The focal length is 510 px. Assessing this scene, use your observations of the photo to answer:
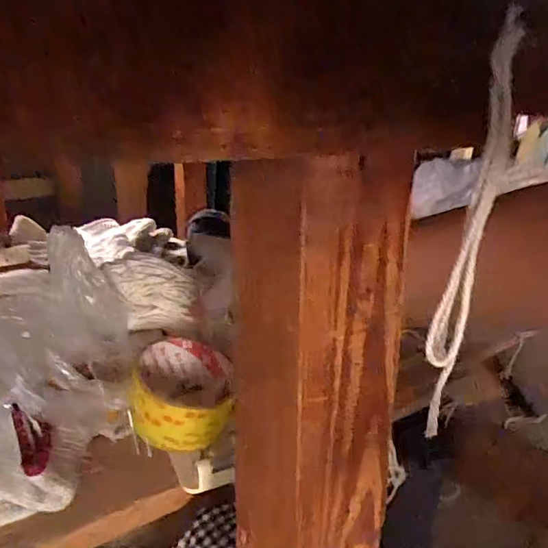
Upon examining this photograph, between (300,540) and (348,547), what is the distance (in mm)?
35

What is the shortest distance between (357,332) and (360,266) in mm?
27

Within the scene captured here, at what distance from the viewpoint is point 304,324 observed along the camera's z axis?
0.185m

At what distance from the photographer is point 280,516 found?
215mm

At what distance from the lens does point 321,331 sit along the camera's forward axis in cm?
18.8

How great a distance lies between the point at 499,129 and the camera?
0.587ft

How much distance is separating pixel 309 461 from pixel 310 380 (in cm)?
3.4

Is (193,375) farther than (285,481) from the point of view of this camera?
Yes

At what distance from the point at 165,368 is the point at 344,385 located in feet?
0.888

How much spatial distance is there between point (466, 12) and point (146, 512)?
375mm

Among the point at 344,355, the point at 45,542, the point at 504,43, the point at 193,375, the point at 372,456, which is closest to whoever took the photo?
the point at 504,43

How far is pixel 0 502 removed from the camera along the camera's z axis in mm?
349

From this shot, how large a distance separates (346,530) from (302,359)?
0.300 ft

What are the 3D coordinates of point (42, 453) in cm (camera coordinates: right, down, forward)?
(-15.4, 12.0, 33.9)

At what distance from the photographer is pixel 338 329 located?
0.627 feet

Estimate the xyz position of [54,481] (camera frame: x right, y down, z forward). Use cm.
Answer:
(-15.0, 14.2, 34.8)

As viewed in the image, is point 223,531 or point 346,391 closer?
point 346,391

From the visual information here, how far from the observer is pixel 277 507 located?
21.6 centimetres

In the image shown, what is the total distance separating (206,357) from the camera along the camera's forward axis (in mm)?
437

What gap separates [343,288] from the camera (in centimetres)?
18.7

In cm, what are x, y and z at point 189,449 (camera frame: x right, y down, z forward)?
(-6.4, 13.1, 38.1)

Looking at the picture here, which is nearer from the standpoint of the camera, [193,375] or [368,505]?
[368,505]

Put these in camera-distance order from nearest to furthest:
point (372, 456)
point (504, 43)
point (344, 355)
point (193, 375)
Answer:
1. point (504, 43)
2. point (344, 355)
3. point (372, 456)
4. point (193, 375)
